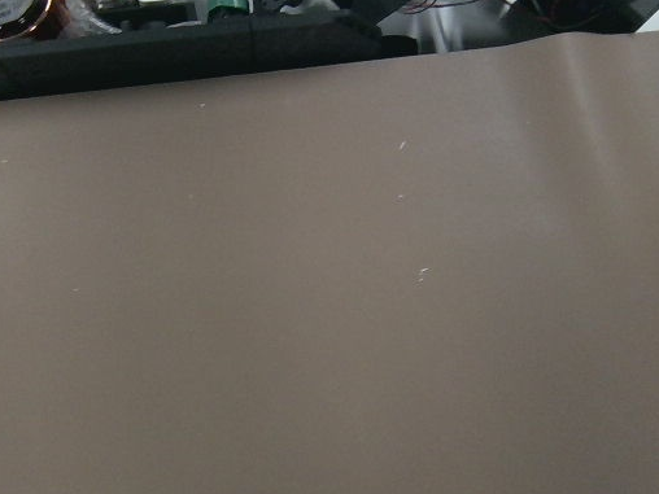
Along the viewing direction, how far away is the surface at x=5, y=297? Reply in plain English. 43.2cm from the camera.
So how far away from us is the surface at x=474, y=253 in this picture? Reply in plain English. Looks like 47.5cm.
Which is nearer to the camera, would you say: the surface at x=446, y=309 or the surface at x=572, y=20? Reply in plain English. The surface at x=446, y=309 is closer.
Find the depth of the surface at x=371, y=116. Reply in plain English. Close to 49.3cm.
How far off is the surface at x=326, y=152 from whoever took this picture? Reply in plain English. That's 48.2cm.
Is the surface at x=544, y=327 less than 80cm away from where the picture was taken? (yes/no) Yes
